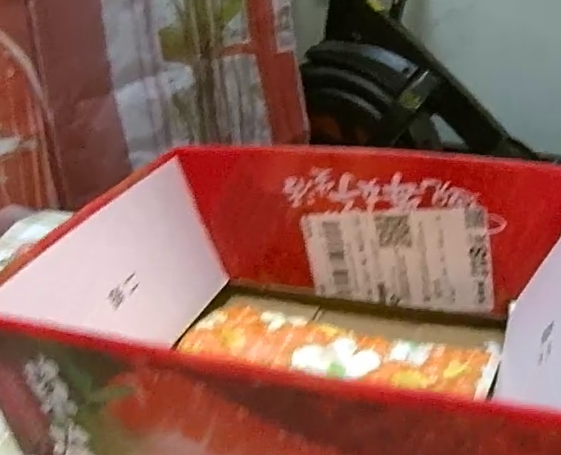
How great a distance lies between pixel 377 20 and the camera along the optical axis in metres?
1.100

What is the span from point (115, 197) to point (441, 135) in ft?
2.864

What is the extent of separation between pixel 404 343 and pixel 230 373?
19.6 cm

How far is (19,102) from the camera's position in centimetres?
71.1

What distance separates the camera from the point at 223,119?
1001 millimetres

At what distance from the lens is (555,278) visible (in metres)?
0.328

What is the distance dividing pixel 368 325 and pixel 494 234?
0.114 meters

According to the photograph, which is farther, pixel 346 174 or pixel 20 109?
pixel 20 109

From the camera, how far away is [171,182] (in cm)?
45.6

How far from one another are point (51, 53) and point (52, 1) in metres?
0.070

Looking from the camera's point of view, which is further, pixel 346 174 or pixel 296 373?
pixel 346 174

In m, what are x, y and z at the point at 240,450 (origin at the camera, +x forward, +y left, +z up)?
(0.231, 0.017, -0.088)

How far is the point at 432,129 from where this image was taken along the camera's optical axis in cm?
113.7

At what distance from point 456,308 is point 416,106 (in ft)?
2.448

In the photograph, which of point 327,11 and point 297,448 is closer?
point 297,448

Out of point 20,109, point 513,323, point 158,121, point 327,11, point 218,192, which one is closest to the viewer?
point 513,323

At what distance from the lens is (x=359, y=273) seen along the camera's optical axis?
43.8cm

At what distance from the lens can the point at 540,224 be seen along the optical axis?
0.368 meters

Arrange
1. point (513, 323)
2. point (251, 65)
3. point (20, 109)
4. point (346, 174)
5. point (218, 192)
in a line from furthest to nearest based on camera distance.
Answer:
point (251, 65), point (20, 109), point (218, 192), point (346, 174), point (513, 323)

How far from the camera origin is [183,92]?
3.038 ft

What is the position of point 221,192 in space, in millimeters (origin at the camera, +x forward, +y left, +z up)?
(460, 44, 27)

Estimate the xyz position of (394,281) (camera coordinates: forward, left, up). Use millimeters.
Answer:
(428, -80, -37)

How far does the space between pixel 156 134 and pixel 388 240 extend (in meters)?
0.572
